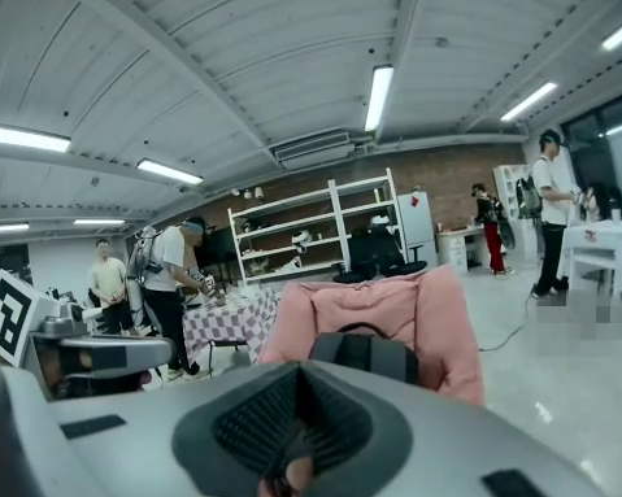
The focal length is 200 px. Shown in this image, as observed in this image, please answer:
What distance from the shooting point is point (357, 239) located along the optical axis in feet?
10.131

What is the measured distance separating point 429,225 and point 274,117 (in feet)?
9.768

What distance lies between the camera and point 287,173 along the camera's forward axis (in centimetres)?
396.0

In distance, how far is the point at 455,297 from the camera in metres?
0.468

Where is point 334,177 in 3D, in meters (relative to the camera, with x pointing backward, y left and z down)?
(-3.882, -0.480, -1.456)

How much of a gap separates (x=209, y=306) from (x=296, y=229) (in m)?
2.595

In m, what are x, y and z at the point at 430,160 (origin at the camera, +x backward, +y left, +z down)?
(-3.588, -2.477, -1.854)

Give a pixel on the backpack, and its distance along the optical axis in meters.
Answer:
(368, 352), 0.412 meters

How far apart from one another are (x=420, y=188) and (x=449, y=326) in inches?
156.38

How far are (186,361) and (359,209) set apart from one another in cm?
319.3

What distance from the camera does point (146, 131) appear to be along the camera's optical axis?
1.857 metres

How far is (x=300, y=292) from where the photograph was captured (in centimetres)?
76.0

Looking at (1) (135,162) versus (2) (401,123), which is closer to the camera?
(1) (135,162)

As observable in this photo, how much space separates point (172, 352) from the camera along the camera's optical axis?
0.143 metres

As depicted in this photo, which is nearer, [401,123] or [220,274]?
[401,123]

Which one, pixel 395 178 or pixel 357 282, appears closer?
pixel 357 282

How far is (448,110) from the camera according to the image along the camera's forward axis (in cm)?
276.6

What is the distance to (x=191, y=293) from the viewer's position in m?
4.424
